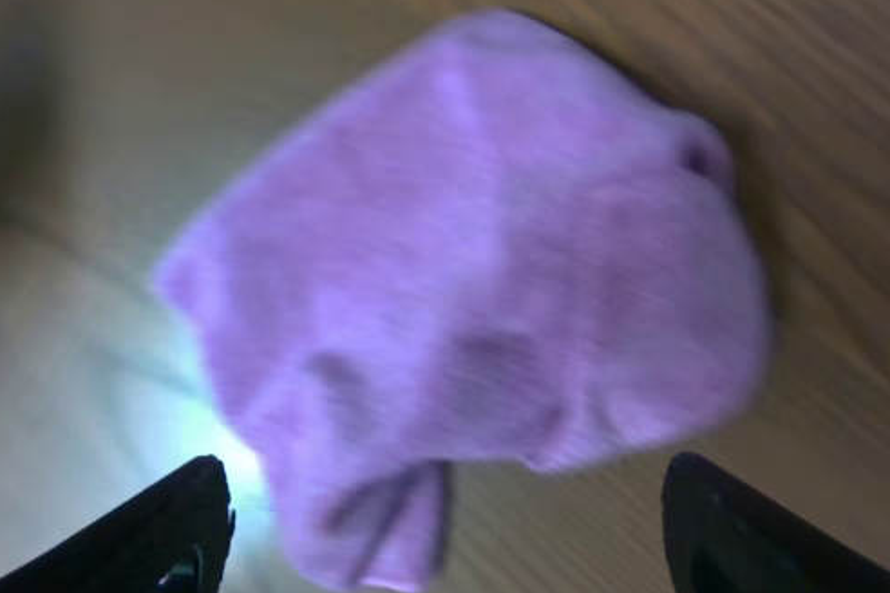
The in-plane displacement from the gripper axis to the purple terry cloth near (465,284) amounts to 10mm to the right and 23mm down.
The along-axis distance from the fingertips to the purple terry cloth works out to 135mm.
